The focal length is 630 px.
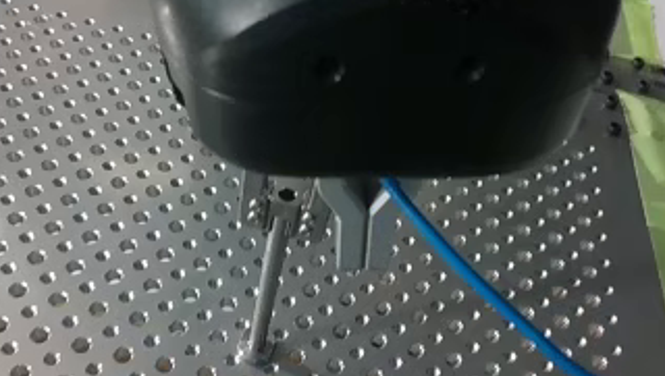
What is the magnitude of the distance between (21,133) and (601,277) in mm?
352

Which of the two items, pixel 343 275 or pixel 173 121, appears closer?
pixel 343 275

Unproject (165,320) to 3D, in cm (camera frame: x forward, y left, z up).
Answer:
(30.9, 8.3, -6.6)

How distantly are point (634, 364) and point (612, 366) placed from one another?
1.4 cm

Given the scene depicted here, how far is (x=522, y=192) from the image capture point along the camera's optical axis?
0.41 m

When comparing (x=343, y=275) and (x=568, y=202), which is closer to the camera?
(x=343, y=275)

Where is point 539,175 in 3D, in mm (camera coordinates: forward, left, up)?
(425, -137, 8)

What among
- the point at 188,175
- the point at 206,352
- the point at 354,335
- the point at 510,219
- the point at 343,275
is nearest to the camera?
the point at 206,352

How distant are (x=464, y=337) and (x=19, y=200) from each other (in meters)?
0.25

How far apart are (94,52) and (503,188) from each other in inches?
11.16

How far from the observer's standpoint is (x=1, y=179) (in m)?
0.35

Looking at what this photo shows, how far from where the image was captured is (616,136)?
46.5cm

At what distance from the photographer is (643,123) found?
0.47 m

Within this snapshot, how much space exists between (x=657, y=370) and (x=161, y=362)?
26.3 cm

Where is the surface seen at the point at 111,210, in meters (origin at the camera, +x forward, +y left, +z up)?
(0.350, 0.124, -0.013)

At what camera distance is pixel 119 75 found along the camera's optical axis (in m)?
0.41

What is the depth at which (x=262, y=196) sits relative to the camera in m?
0.22

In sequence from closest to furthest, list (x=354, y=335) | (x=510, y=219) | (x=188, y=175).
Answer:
(x=354, y=335) < (x=188, y=175) < (x=510, y=219)

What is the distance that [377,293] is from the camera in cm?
34.1

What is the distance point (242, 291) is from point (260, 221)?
114mm

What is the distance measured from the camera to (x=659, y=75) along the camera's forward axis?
0.53 metres

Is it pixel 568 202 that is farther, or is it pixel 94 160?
pixel 568 202

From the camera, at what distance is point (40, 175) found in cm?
35.2
